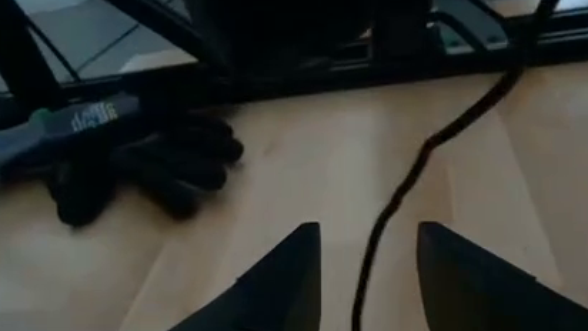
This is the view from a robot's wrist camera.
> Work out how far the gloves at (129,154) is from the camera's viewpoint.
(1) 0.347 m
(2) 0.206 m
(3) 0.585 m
1
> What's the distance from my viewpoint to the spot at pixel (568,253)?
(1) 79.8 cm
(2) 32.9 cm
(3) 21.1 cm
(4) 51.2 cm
3
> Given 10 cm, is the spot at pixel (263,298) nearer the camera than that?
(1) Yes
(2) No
1
